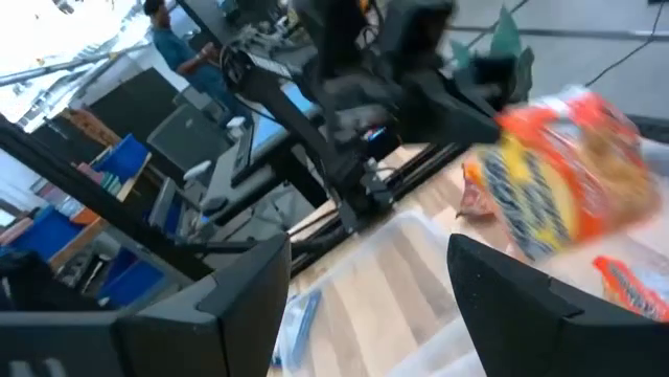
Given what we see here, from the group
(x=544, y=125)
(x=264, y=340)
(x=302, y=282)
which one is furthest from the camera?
(x=302, y=282)

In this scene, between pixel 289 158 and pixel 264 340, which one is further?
pixel 289 158

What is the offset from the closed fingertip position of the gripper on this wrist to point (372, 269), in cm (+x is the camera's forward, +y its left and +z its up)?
(56.1, -5.3, -13.7)

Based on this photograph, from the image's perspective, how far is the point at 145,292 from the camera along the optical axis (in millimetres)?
2690

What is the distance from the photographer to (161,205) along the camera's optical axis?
326.0 cm

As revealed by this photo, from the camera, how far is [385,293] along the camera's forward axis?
608 mm

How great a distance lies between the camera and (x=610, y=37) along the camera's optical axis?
2107 millimetres

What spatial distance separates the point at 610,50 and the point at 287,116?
7.652 feet

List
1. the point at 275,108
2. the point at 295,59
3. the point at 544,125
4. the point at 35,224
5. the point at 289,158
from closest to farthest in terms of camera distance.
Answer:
the point at 544,125 → the point at 295,59 → the point at 275,108 → the point at 289,158 → the point at 35,224

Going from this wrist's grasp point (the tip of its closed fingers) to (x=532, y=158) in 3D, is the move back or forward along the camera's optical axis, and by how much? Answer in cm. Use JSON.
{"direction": "forward", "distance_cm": 11.6}

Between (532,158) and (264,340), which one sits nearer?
(264,340)

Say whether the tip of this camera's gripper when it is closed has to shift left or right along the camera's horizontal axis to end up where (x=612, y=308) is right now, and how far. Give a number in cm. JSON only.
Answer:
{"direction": "right", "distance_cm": 4.0}

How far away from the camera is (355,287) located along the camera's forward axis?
2.175ft

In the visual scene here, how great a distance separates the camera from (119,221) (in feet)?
2.084

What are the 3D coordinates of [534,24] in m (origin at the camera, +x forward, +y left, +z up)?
(2.786, -1.614, 1.379)

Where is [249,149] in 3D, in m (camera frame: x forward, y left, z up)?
(1.428, 0.384, 0.175)

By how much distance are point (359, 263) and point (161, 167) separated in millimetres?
3372

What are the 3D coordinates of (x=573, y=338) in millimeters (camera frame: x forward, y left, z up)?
(57, -40, -25)

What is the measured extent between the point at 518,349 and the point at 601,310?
1.9 centimetres

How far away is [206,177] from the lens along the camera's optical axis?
2720 mm

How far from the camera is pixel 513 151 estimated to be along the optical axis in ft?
0.768

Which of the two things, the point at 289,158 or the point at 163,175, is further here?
the point at 163,175

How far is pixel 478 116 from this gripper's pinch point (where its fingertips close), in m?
0.182

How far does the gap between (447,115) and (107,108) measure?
4.561 metres

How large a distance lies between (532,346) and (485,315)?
0.055 feet

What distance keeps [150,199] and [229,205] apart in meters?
2.587

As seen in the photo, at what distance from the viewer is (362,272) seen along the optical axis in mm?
682
